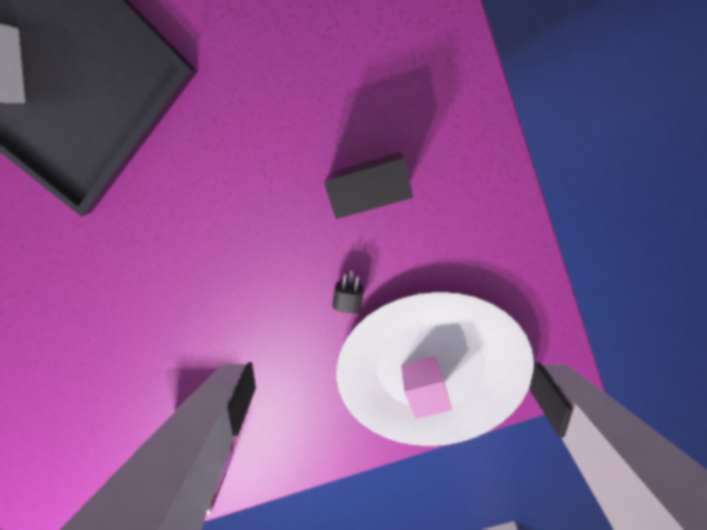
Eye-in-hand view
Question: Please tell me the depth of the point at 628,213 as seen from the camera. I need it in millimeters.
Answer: Roughly 1002 millimeters from the viewpoint.

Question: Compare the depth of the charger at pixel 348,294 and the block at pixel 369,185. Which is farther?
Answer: I think the charger.

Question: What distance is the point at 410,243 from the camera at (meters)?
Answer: It's about 0.357 meters away.

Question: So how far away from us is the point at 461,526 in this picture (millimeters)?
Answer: Its depth is about 1631 millimeters.

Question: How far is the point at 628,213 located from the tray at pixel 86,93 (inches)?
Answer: That's roughly 48.9 inches.

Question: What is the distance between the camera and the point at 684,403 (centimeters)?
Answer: Depth: 127.9 centimeters.

